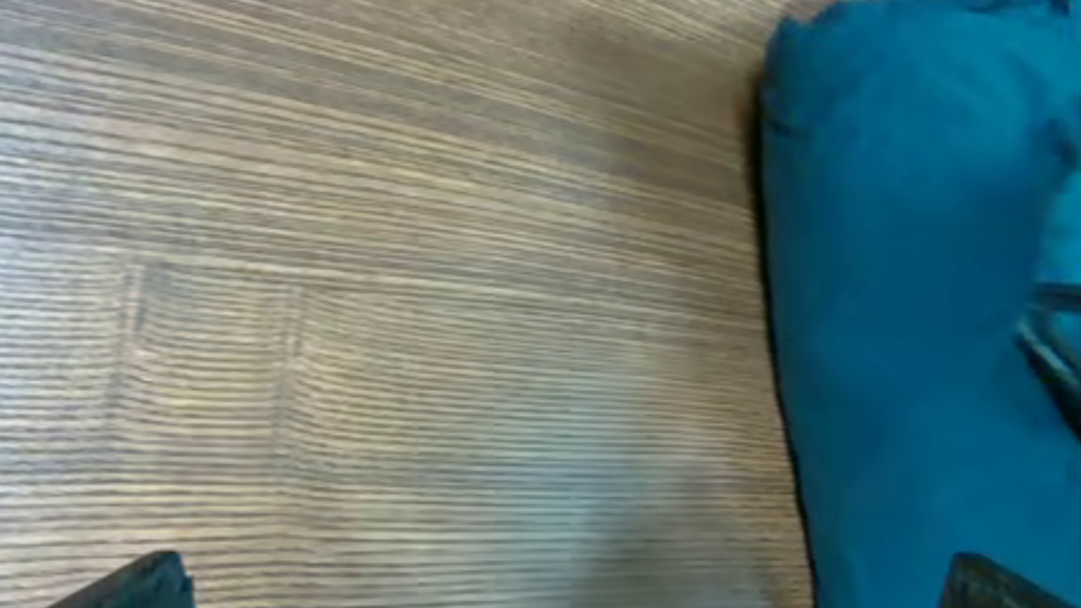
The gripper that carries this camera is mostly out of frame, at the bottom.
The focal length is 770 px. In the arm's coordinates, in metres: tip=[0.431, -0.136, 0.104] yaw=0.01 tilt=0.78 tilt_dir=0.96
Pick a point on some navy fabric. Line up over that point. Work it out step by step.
Navy fabric: at (956, 119)
Going straight down, the gripper lands at: (341, 511)
Gap right in the image: about 0.177 m
Gap up in the image: about 0.122 m
Image right, in the arm's axes = (cos(yaw), sin(yaw)) = (cos(0.01), sin(0.01)) = (1.000, 0.010)
Image up, in the arm's axes = (-sin(yaw), cos(yaw)) = (-0.010, 1.000)
Move = gap right * image right + gap up * image up = 0.177 * (1.000, 0.010) + 0.122 * (-0.010, 1.000) = (0.176, 0.124) m
Goal = tip + move = (0.431, -0.136) + (0.176, 0.124) = (0.607, -0.012) m
Length of the move = sqrt(0.176^2 + 0.124^2) = 0.215 m
Lined up to begin with (within 0.02 m)? 0.215 >= 0.02, so no
